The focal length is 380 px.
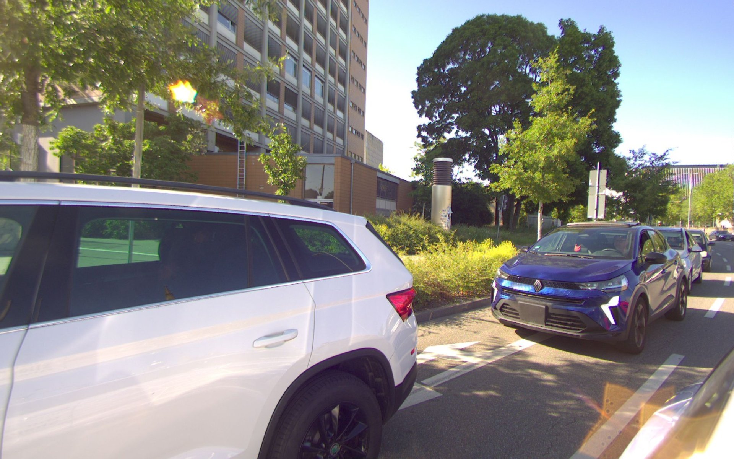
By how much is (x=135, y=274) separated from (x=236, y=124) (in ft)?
7.87

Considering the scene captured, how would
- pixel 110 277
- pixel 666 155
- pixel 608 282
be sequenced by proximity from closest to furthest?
1. pixel 110 277
2. pixel 608 282
3. pixel 666 155

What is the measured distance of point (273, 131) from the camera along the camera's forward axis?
4906 mm

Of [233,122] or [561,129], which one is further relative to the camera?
[561,129]

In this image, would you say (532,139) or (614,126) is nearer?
(532,139)

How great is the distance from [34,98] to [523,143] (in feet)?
35.9

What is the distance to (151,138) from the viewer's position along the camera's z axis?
21552 millimetres

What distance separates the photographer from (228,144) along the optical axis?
33394 millimetres

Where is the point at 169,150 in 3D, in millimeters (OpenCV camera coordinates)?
(-10799, -3993, 21275)

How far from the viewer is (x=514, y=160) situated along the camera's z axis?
1169 cm

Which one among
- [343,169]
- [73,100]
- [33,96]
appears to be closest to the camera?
[33,96]

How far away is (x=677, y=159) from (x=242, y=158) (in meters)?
30.3

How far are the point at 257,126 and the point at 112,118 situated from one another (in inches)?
71.4

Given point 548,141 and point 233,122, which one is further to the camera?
point 548,141

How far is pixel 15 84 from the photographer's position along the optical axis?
12.1 ft

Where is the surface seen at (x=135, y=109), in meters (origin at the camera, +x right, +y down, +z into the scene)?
(-2.64, -1.30, 4.42)

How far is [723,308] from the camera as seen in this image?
723cm

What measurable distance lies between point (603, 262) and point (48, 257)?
5321 millimetres

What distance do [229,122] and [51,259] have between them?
3.60m

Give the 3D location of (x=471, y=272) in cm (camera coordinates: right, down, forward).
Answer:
(221, 93, 766)

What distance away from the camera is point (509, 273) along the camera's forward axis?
5297 millimetres

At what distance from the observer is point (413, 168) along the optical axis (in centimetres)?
2263

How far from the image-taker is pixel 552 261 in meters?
4.93
